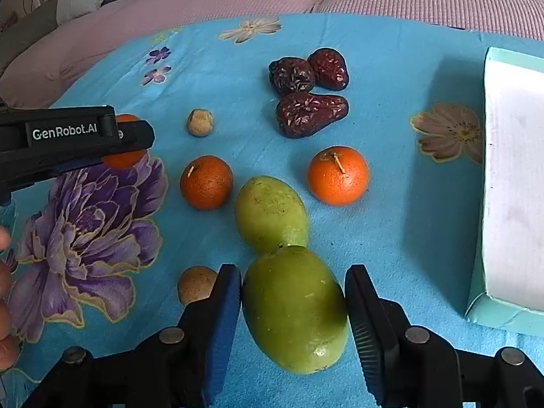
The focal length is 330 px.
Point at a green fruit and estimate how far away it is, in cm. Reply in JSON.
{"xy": [295, 313], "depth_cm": 10.5}
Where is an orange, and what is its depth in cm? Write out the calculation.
Location: (337, 177)
Opposite edges: (307, 176), (368, 176)
Size in pixels = 368 - 307 = 61 px
Actual size ~ 3.5 cm
Distance = focal length * actual size / size in pixels = 330 * 3.5 / 61 = 18.9 cm
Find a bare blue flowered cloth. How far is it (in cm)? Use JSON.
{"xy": [104, 242], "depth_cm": 20.6}
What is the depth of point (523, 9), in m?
0.340
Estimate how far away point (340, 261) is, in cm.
16.8
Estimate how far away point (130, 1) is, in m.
0.932
